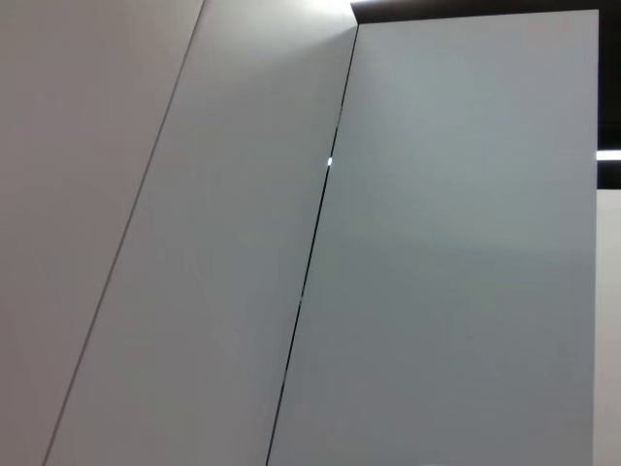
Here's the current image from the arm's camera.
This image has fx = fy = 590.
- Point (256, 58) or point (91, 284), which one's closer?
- Point (91, 284).
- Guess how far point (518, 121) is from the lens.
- 92.9 cm.
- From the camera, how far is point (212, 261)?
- 65.7 cm.
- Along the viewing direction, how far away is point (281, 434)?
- 82.3 cm.
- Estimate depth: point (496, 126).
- 93.9 cm.
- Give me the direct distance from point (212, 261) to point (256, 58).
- 26.4 cm.
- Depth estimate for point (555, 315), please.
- 78.1 cm.
